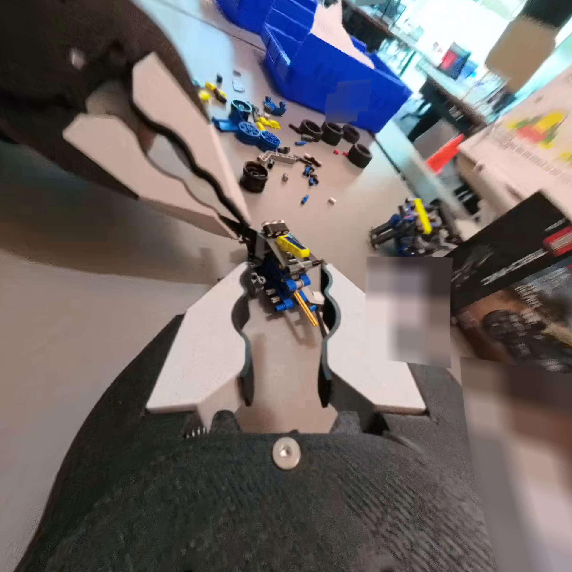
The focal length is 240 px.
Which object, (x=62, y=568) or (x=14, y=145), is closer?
(x=62, y=568)

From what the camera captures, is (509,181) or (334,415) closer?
(334,415)

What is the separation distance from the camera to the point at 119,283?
0.171m

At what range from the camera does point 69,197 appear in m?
0.189

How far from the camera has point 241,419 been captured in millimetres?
156

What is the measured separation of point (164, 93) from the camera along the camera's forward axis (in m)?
0.133

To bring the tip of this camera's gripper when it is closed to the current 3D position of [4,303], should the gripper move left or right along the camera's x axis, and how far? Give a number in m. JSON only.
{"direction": "left", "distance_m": 0.164}

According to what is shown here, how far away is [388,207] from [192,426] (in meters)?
0.432

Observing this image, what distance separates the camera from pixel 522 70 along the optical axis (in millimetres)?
1315

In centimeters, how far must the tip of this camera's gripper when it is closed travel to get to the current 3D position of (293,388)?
9.6

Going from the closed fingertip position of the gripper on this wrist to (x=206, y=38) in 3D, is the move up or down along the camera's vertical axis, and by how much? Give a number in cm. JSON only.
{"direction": "up", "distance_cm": 48.2}

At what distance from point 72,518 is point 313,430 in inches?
5.95

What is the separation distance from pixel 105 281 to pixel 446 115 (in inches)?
88.46

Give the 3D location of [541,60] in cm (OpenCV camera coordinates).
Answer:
(132.3, -116.9, 124.4)

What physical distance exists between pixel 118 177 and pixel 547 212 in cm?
35.5

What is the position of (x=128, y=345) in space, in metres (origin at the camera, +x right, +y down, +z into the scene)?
(-0.101, 0.038, 0.153)

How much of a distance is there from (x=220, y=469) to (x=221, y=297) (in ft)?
0.211

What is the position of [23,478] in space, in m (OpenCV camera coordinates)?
(-0.120, 0.088, 0.110)

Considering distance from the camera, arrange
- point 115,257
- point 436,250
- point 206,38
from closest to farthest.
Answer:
1. point 115,257
2. point 436,250
3. point 206,38

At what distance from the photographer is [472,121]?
154.7 centimetres

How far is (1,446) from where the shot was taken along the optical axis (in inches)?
4.42

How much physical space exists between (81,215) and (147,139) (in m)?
0.079

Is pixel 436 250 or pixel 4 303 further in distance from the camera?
pixel 436 250

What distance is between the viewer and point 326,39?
1.626 feet

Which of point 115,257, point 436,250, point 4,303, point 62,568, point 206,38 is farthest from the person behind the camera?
point 206,38

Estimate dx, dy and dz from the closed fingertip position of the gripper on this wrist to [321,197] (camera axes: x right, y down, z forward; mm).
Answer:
(51, -111, 187)

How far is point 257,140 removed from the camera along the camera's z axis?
335mm
